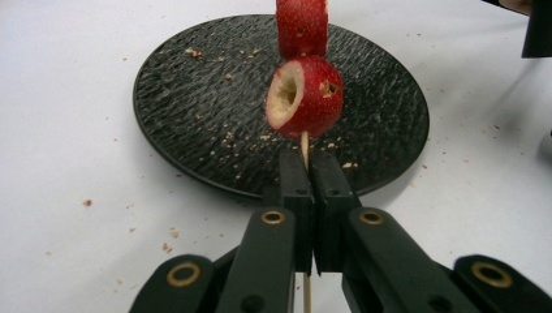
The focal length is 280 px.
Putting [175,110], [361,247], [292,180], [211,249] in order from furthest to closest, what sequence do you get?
[175,110]
[211,249]
[292,180]
[361,247]

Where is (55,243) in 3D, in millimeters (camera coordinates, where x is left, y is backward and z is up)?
(112, -142, -44)

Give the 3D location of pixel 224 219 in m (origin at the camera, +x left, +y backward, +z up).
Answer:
(0.029, -0.158, -0.035)

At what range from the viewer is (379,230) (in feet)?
0.216

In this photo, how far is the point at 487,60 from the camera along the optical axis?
0.987 ft

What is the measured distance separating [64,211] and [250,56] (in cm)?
17.7

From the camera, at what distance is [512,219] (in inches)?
6.84

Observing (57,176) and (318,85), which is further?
(57,176)

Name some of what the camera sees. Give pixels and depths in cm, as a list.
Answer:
- skewer (303, 140): 9.9 cm
- plate (195, 85): 21.1 cm

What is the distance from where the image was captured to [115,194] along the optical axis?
0.162 meters

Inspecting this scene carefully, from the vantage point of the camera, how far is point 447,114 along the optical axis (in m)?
0.237

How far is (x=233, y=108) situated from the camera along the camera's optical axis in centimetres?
20.3

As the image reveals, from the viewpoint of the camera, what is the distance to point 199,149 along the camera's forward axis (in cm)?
16.6

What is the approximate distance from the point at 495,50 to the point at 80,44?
431mm

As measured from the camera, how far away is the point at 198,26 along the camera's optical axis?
248mm

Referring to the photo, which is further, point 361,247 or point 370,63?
point 370,63

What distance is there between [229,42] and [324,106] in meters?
0.187

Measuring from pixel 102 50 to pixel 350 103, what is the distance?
8.78 inches
